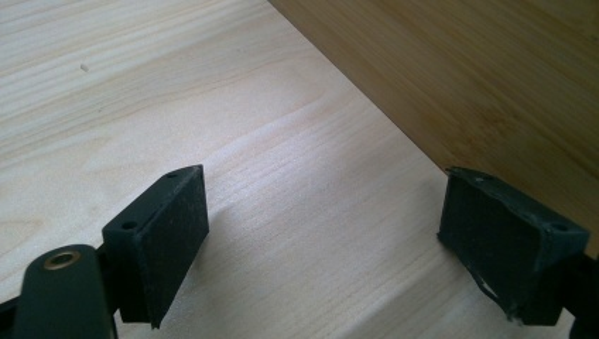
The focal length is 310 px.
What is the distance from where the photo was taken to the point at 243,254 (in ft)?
0.440

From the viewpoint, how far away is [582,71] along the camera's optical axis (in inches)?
3.54

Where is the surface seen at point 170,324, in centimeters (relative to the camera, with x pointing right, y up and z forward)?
(-4.0, -4.9, 9.6)

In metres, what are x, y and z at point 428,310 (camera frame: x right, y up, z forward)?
(0.054, -0.058, 0.125)

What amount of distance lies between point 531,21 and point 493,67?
18 millimetres

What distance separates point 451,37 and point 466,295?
106 millimetres

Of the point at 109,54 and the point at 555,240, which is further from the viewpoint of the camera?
the point at 109,54

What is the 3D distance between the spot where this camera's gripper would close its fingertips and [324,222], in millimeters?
34

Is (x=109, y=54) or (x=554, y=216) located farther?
(x=109, y=54)

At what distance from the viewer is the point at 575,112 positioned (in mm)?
96

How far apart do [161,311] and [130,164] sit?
103mm

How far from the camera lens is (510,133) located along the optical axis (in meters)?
0.116

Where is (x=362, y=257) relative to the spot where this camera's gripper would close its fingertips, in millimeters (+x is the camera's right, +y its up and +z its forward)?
(18, -32, 22)

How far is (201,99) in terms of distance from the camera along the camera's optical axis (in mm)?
173

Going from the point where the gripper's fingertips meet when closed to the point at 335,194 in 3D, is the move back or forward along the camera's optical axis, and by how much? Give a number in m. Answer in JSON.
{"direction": "forward", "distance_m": 0.036}

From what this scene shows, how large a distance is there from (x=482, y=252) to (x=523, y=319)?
1.9cm

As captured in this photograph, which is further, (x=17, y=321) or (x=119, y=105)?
(x=119, y=105)

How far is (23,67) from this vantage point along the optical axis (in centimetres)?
18.3

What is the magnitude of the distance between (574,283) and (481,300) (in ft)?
0.226

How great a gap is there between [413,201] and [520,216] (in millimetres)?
74

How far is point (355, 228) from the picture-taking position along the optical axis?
141mm

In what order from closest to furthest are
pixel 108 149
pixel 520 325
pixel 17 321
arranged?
pixel 17 321 → pixel 520 325 → pixel 108 149

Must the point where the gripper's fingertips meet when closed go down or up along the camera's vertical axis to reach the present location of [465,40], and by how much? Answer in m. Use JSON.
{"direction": "up", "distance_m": 0.055}

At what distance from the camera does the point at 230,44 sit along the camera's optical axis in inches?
7.66

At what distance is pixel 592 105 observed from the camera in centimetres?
9.2

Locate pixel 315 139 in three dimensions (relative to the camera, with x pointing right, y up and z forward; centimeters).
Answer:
(0.9, 1.6, 16.2)

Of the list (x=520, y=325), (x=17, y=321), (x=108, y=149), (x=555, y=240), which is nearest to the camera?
(x=17, y=321)
